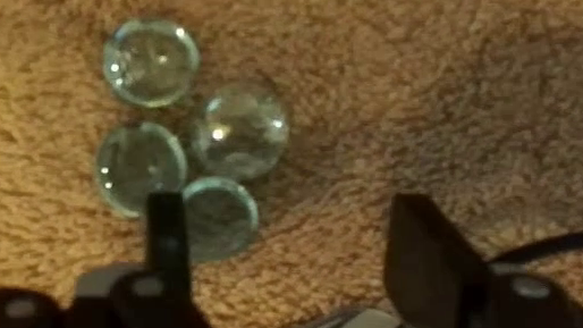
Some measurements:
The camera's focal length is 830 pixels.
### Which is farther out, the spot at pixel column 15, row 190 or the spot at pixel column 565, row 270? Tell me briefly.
Farther: the spot at pixel column 565, row 270

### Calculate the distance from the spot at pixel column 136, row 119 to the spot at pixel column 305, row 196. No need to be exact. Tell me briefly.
About 4 cm apart.

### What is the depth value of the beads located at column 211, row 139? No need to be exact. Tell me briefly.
That's 17 cm.

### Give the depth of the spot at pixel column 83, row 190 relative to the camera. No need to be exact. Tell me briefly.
The spot at pixel column 83, row 190 sits about 17 cm away.

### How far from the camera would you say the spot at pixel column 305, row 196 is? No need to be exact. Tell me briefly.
Maybe 18 cm.

